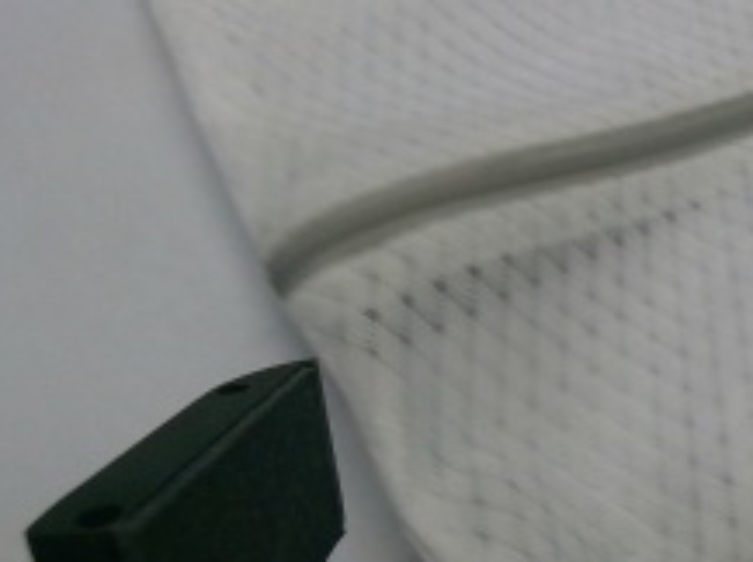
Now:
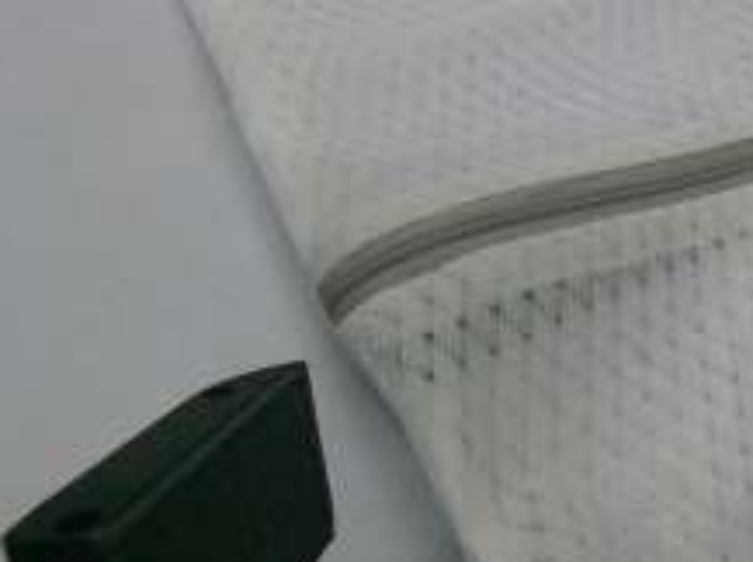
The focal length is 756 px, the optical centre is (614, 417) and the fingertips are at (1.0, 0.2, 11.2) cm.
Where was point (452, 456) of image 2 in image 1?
[395, 431]
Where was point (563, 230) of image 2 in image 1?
[511, 204]
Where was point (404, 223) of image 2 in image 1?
[349, 198]
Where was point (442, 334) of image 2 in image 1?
[386, 311]
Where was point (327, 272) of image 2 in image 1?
[273, 248]
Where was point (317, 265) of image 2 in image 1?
[263, 241]
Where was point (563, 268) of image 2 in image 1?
[510, 243]
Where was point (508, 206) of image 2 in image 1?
[454, 180]
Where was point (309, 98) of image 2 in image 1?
[258, 69]
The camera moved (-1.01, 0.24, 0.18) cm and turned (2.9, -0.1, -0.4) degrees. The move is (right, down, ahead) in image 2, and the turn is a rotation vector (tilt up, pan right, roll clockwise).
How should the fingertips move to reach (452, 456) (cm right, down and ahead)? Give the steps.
Match in image 1: (395, 431)
Lens distortion: small
Without the rotation = (395, 431) rotated by (-2.9, 0.1, 0.4) degrees = (396, 468)
Disparity in x = 396 - 452 = -56 px
Pixels from centre = 396 - 614 = -218 px
Depth = (focal length · move right - pixels from centre · move ahead) / disparity = (756 · (-1.01) - (-218) · 0.18) / (-56) = (-763.56 - (-39.24)) / (-56) = -724.32 / (-56) = 12.9 cm
Right of the camera = (x - centre x) · depth / focal length = (452 - 614) · 12.9 / 756 = -2.8 cm
Down from the camera = (y - centre y) · depth / focal length = (456 - 417) · 12.9 / 756 = 0.7 cm
From the fingertips = (right, down, depth) - fingertips = (-2.8, 0.7, 12.9) - (1.0, 0.2, 11.2) = (-3.8, 0.5, 1.7) cm
If I closed now, would that point be between the fingertips? no
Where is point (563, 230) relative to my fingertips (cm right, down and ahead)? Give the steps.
Match in image 1: (511, 204)
Lens distortion: small
Without the rotation = (511, 204) rotated by (-2.9, 0.1, 0.4) degrees = (515, 244)
Disparity in x = 515 - 563 = -48 px
Pixels from centre = 515 - 614 = -99 px
Depth = (focal length · move right - pixels from centre · move ahead) / disparity = (756 · (-1.01) - (-99) · 0.18) / (-48) = (-763.56 - (-17.82)) / (-48) = -745.74 / (-48) = 15.5 cm
Right of the camera = (x - centre x) · depth / focal length = (563 - 614) · 15.5 / 756 = -1.0 cm
Down from the camera = (y - centre y) · depth / focal length = (230 - 417) · 15.5 / 756 = -3.8 cm
From the fingertips = (right, down, depth) - fingertips = (-1.0, -3.8, 15.5) - (1.0, 0.2, 11.2) = (-2.0, -4.0, 4.3) cm
If I closed now, would that point be between the fingertips? no
